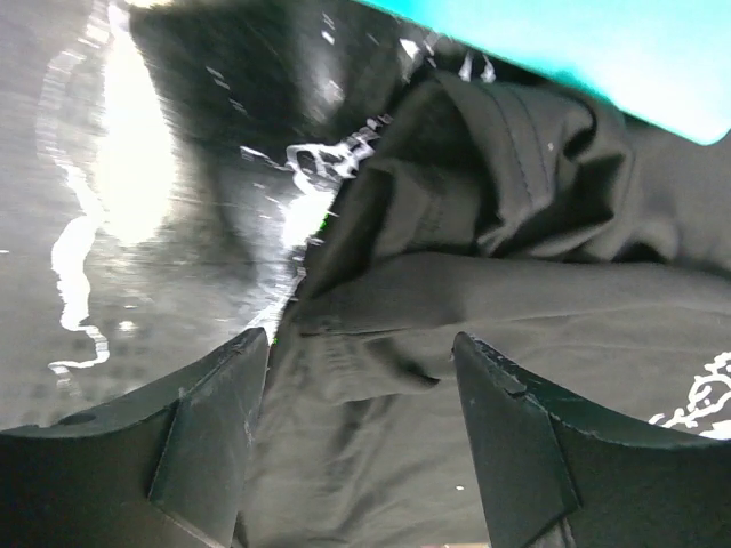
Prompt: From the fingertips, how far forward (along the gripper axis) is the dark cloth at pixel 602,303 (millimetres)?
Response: 14 millimetres

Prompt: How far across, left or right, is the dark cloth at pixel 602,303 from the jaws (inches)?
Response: 3.4 inches to the right

